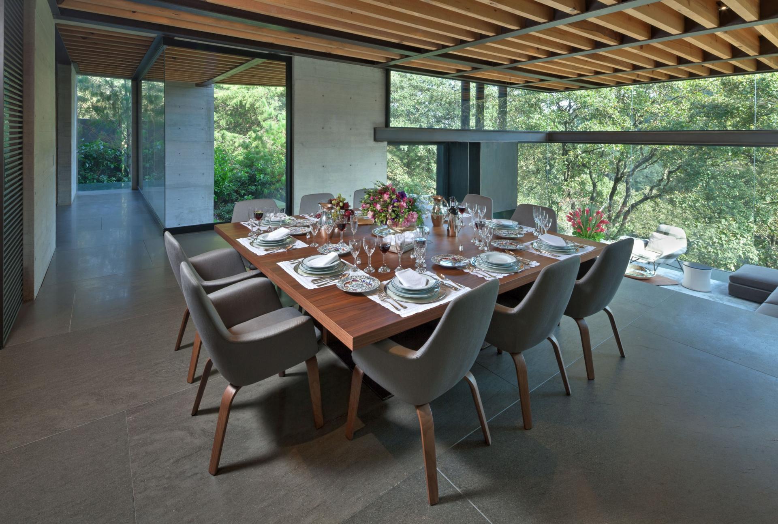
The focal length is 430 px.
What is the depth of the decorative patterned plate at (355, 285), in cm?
201.6
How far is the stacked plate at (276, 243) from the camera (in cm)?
271.7
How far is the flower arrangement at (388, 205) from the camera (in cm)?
270.7
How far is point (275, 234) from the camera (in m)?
2.766
